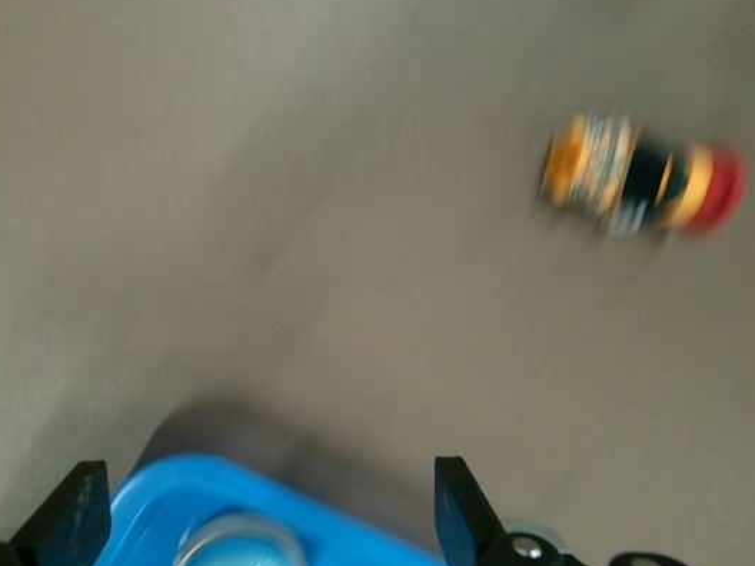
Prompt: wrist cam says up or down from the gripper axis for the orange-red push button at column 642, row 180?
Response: Up

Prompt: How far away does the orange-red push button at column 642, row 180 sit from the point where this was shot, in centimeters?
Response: Approx. 24.0 centimeters

